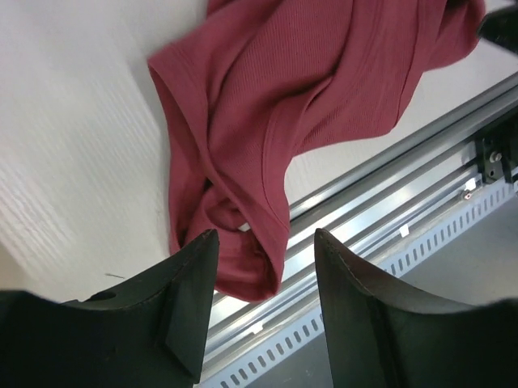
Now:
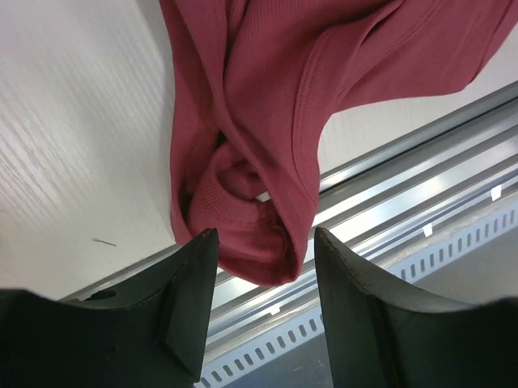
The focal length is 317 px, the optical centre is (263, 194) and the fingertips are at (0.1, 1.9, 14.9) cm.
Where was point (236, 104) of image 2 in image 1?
[218, 158]
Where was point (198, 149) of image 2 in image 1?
[190, 193]
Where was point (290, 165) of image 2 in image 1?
[263, 200]
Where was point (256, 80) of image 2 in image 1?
[232, 139]
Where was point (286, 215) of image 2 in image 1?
[264, 240]
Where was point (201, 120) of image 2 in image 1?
[192, 171]
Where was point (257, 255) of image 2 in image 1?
[244, 276]
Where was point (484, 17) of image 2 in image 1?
[392, 84]
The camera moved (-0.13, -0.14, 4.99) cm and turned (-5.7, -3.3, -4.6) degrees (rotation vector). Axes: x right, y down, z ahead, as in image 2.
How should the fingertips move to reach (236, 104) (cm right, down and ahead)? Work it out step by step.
Match in image 1: (218, 158)
Lens distortion: small
Without the rotation = (218, 158) rotated by (5.7, 3.3, 4.6) degrees = (240, 123)
Shift in y = 123 - 104 = 19 px
Pixels from centre = 123 - 194 = -71 px
Depth = (focal length * move down - pixels from centre * move ahead) / shift = (317 * (-0.14) - (-71) * 4.99) / 19 = (-44.38 - (-354.29)) / 19 = 309.91 / 19 = 16.3 cm
Right of the camera = (x - centre x) * depth / focal length = (236 - 263) * 16.3 / 317 = -1.4 cm
Down from the camera = (y - centre y) * depth / focal length = (104 - 194) * 16.3 / 317 = -4.6 cm
Offset = (right, down, depth) - fingertips = (-1.4, -4.6, 16.3) - (0.1, 1.9, 14.9) = (-1.5, -6.5, 1.4) cm
Between the fingers? no
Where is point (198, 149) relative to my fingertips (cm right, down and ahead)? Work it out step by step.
Match in image 1: (190, 193)
Lens distortion: small
Without the rotation = (190, 193) rotated by (5.7, 3.3, 4.6) degrees = (210, 156)
Shift in x = 210 - 198 = 12 px
Pixels from centre = 210 - 263 = -53 px
Depth = (focal length * move right - pixels from centre * move ahead) / shift = (317 * (-0.13) - (-53) * 4.99) / 12 = (-41.21 - (-264.47)) / 12 = 223.26 / 12 = 18.6 cm
Right of the camera = (x - centre x) * depth / focal length = (198 - 263) * 18.6 / 317 = -3.8 cm
Down from the camera = (y - centre y) * depth / focal length = (149 - 194) * 18.6 / 317 = -2.6 cm
Offset = (right, down, depth) - fingertips = (-3.8, -2.6, 18.6) - (0.1, 1.9, 14.9) = (-3.9, -4.5, 3.7) cm
Between the fingers? no
